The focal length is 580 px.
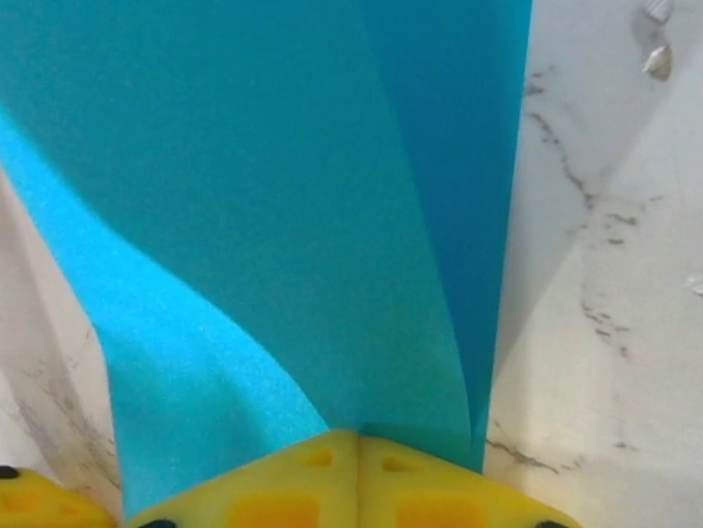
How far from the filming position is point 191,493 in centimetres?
7.1

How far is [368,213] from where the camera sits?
7.8cm

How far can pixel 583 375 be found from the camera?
0.220 feet

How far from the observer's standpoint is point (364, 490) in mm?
72

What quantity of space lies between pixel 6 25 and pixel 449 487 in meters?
0.117

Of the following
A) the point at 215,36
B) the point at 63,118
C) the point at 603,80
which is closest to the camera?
the point at 603,80

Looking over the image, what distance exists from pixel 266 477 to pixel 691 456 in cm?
4.9

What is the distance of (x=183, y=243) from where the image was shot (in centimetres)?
10.4

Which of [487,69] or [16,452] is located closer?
[487,69]

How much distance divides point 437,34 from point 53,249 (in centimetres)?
11.0

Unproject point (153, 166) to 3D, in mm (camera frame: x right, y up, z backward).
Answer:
(-35, 17, -101)

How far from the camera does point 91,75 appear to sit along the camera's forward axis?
103 mm

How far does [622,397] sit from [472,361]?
1.8cm

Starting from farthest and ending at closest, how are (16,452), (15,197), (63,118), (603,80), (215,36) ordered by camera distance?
(16,452) → (15,197) → (63,118) → (215,36) → (603,80)

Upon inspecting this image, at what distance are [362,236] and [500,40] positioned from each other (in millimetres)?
31

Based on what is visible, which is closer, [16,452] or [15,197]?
[15,197]

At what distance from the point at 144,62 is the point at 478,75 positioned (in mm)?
58

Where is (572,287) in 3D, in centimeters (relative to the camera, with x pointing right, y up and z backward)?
(2.5, -0.3, -6.5)

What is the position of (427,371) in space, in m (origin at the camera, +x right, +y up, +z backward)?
(0.010, -0.015, -0.079)

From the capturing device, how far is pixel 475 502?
0.070 m

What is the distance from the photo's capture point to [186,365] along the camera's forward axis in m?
0.120

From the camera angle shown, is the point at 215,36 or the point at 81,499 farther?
the point at 81,499

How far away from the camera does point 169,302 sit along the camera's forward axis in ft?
0.375
